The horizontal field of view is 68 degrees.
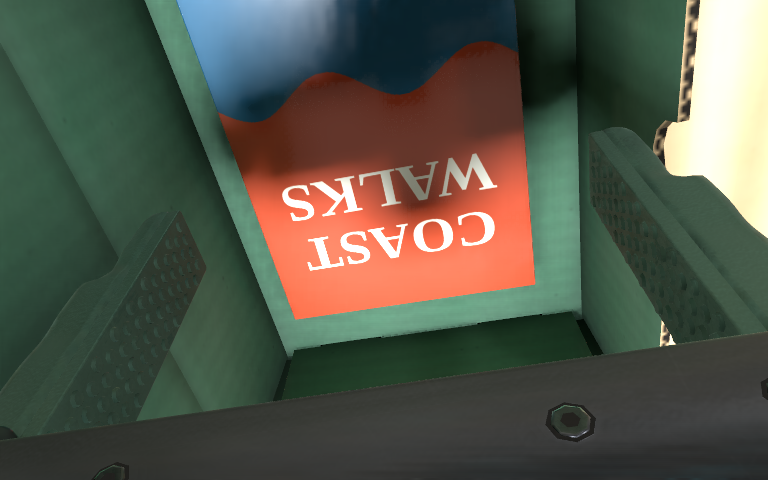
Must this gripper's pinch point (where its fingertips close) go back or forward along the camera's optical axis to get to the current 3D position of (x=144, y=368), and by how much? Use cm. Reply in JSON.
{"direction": "back", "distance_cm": 2.8}

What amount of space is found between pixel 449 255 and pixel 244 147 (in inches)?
3.39

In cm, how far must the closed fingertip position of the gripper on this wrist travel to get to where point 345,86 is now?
5.4

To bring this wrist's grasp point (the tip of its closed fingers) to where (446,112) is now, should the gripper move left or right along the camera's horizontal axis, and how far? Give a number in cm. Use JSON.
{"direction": "right", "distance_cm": 2.1}

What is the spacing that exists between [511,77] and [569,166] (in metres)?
0.049

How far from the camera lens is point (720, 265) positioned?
0.295 feet

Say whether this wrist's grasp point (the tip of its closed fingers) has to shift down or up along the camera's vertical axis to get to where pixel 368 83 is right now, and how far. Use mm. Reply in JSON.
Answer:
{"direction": "up", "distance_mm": 41}

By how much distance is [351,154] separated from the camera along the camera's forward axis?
0.199 m

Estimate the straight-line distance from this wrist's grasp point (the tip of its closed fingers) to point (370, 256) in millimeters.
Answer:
72

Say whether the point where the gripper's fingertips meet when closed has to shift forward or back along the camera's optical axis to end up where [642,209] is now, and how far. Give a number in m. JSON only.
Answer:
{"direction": "back", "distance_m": 0.042}

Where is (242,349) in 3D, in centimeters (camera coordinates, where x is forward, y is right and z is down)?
(22.6, -5.6, 4.3)

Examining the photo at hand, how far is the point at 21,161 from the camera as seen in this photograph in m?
0.130

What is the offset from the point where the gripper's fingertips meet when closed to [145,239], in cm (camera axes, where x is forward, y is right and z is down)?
(-1.1, -5.8, 0.9)

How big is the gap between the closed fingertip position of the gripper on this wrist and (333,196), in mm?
59

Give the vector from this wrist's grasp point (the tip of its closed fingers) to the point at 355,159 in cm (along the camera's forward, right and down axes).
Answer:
(4.8, -1.0, -1.9)

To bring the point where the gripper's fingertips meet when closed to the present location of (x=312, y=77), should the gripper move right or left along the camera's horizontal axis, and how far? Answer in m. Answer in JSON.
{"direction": "left", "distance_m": 0.023}

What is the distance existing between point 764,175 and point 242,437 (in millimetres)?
228

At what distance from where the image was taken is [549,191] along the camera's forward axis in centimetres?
22.1

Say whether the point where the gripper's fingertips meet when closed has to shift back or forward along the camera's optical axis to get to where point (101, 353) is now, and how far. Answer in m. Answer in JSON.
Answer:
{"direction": "back", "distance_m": 0.042}

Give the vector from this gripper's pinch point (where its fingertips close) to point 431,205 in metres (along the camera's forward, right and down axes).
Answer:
(0.058, 0.018, -0.003)
